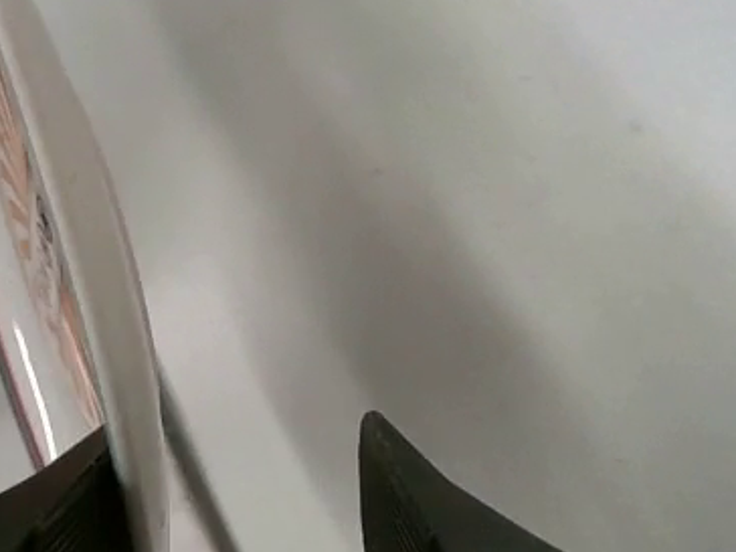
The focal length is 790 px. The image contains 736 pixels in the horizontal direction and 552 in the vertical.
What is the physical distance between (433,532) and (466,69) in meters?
0.296

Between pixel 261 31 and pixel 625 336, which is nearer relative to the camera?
pixel 625 336

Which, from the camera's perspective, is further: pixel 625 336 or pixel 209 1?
pixel 209 1

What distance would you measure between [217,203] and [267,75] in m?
0.077

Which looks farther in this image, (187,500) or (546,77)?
(187,500)

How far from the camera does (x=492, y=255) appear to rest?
0.350 m

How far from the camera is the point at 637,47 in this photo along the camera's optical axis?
31.4 centimetres

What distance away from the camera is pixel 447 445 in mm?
363

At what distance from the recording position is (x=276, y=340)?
429 mm

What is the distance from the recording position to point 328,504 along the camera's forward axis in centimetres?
40.6

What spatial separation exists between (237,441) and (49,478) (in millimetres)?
356

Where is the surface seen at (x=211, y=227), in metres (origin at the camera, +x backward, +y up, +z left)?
(-0.459, 0.028, 0.092)

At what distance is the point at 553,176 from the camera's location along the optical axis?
33.4cm

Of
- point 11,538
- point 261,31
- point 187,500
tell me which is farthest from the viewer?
point 187,500

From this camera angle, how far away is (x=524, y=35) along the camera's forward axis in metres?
0.342

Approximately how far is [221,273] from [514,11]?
0.695ft

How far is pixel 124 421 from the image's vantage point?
0.107 meters

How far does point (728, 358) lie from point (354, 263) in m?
0.173

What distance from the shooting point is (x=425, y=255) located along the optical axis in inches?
14.59

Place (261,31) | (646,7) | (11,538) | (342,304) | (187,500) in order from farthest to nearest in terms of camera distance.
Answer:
(187,500) > (261,31) > (342,304) > (646,7) > (11,538)

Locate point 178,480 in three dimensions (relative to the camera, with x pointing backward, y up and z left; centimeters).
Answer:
(-47.7, -12.7, 11.8)

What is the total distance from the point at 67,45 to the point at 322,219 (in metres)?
0.270

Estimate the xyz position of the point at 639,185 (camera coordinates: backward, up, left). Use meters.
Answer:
(-0.313, 0.034, -0.102)
